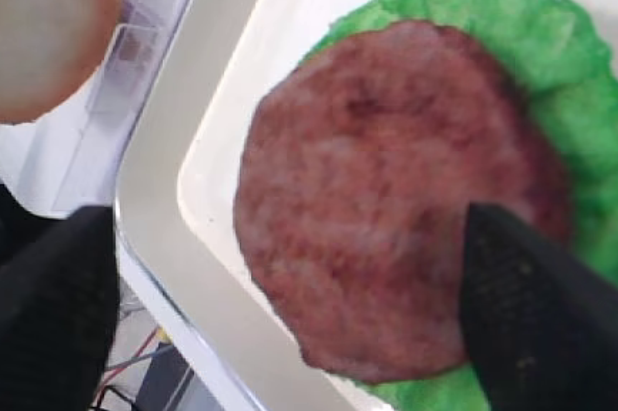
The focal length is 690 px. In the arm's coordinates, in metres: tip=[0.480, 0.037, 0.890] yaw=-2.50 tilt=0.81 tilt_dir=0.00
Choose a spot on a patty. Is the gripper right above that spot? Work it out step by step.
Patty: pixel (386, 194)
Spot straight below the gripper: (427, 228)
Offset right in the picture ≈ -0.012 m
Offset up in the picture ≈ 0.008 m
Picture right, in the arm's axes = (cos(yaw), sin(yaw)) = (cos(-2.50), sin(-2.50)) = (-0.801, -0.598)
Picture up, in the arm's axes = (-sin(yaw), cos(yaw)) = (0.598, -0.801)
Move = offset right * picture right + offset up * picture up = -0.012 * (-0.801, -0.598) + 0.008 * (0.598, -0.801) = (0.014, 0.001) m
Target = tip + move = (0.480, 0.037) + (0.014, 0.001) = (0.494, 0.038) m
Distance to move = sqrt(0.014^2 + 0.001^2) = 0.014 m
Lined up (within 0.02 m)? 0.014 < 0.02, so yes
